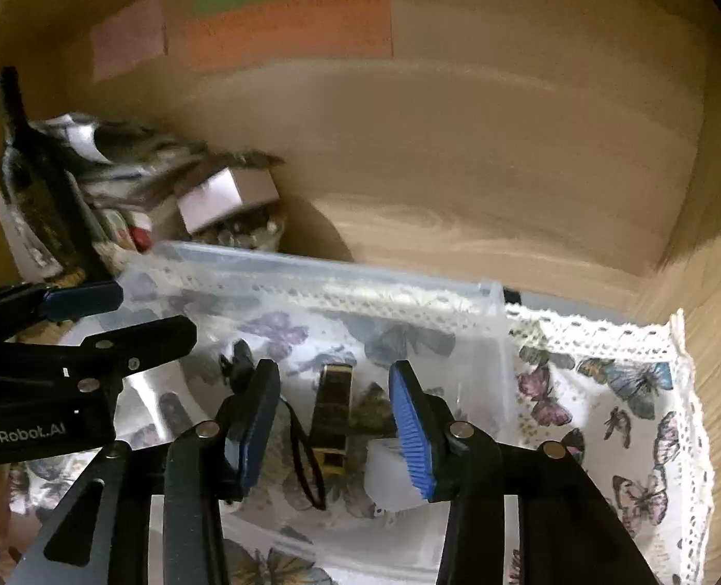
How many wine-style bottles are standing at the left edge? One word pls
One
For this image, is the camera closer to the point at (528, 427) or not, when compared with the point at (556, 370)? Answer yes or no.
yes
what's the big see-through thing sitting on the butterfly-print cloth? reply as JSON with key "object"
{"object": "plastic bin"}
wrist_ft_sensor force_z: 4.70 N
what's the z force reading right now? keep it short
4.70 N
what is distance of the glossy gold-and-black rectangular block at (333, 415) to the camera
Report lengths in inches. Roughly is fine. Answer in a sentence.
The distance between the lens and the glossy gold-and-black rectangular block at (333, 415) is 7 inches.
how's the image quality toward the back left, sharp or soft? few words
Soft and a bit blurry
